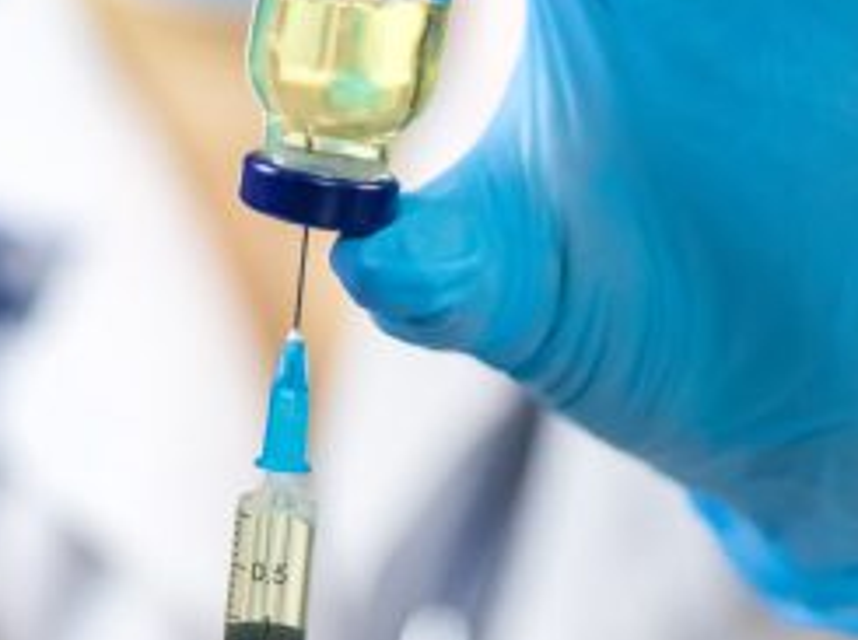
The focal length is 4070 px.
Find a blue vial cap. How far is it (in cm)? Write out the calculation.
Position in the image: (320, 197)
Opposite edges: (243, 180), (397, 211)
Apparent span = √((397 − 243)² + (211 − 180)²) = 157 px
Physical span ≈ 2.0 cm
Depth = focal length × physical span / apparent span = 4070 × 2.0 / 157 = 51.8 cm
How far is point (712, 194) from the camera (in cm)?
56.2
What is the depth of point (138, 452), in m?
0.829
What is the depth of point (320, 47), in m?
0.525
